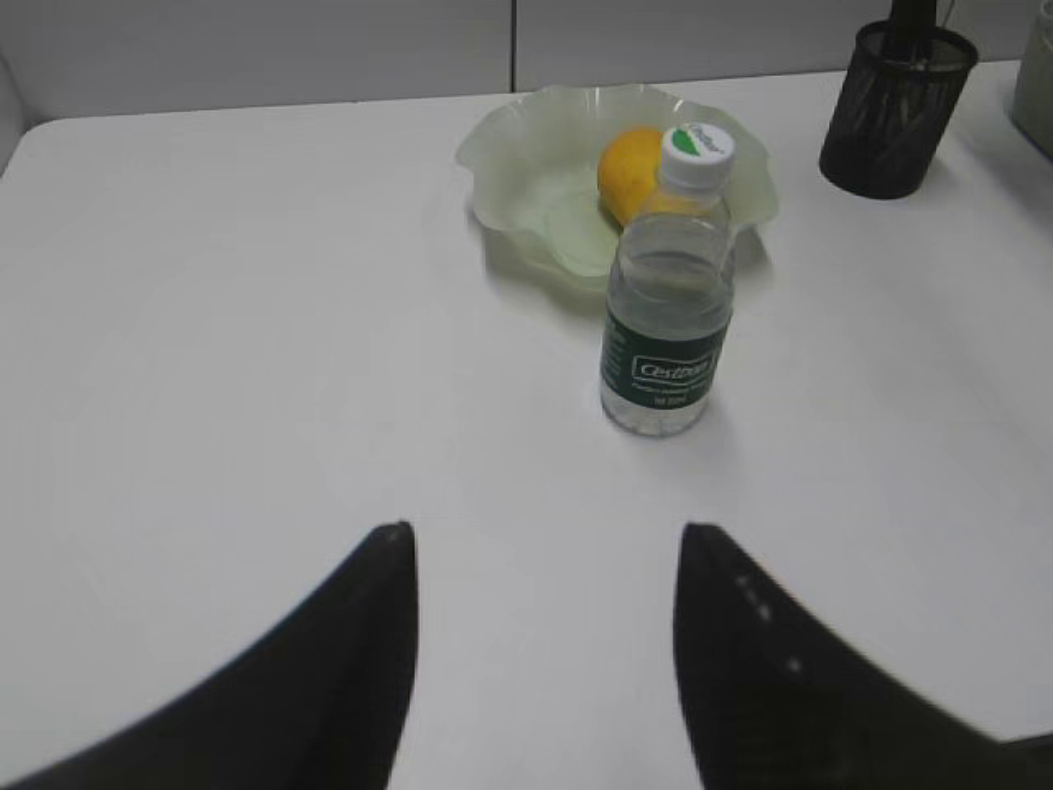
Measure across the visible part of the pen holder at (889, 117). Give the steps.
Physical size ~ 7.4 cm
Opposite edges: (841, 93), (944, 125)
Apparent size = sqrt((944 - 841)**2 + (125 - 93)**2) = 108 px
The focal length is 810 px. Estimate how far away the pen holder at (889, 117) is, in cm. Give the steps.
Distance = focal length * physical size / apparent size = 810 * 7.4 / 108 = 55.5 cm
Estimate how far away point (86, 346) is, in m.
0.484
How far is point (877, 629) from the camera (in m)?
0.374
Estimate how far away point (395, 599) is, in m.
0.102
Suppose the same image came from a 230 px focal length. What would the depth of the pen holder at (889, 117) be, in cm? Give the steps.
Distance = focal length * physical size / apparent size = 230 * 7.4 / 108 = 15.8 cm
